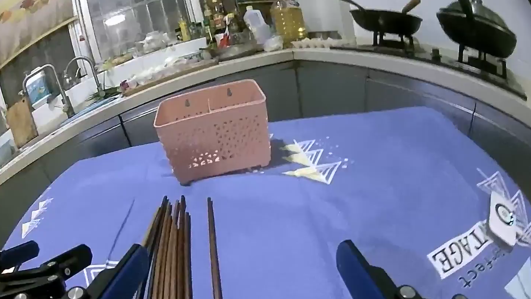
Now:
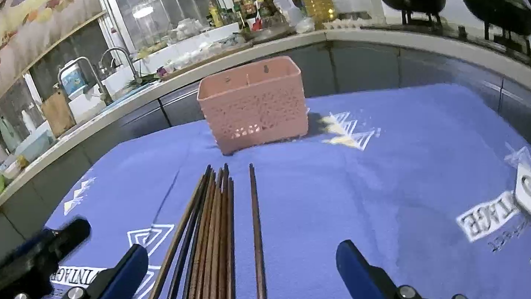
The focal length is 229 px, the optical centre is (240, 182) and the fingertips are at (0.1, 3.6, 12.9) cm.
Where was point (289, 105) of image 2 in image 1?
[252, 133]
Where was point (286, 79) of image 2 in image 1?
[249, 106]
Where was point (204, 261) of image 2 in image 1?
out of view
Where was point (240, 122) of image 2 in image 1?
[198, 151]
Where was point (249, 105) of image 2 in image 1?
[208, 133]
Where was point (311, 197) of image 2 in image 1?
[272, 238]
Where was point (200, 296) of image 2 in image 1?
out of view
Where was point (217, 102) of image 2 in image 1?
[175, 129]
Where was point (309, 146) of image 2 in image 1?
[271, 178]
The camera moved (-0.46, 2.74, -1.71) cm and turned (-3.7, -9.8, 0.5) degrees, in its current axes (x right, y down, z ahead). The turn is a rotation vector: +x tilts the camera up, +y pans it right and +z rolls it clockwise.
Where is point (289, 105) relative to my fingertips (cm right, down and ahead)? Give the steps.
Match in image 1: (252, 133)
Lens distortion: too large to triangulate
Estimated depth ≈ 33.1 cm
Right of the camera ≈ 7.6 cm
Down from the camera ≈ -11.8 cm
Offset = (right, down, depth) − fingertips = (7.6, -11.8, 33.1) − (0.1, 3.6, 12.9) = (7.5, -15.4, 20.2) cm
Would the fingertips close on that exact spot? no
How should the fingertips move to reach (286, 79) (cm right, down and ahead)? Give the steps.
Match in image 1: (249, 106)
Lens distortion: small
Corrected for the turn = (249, 106) rotated by (3.7, 9.8, -0.5) degrees = (289, 87)
Parallax in y = 87 − 79 = 8 px, too small to triangulate
Estimated depth ≈ 30.4 cm
Right of the camera ≈ 6.6 cm
Down from the camera ≈ -15.0 cm
Offset = (right, down, depth) − fingertips = (6.6, -15.0, 30.4) − (0.1, 3.6, 12.9) = (6.5, -18.6, 17.5) cm
Would the fingertips close on that exact spot? no
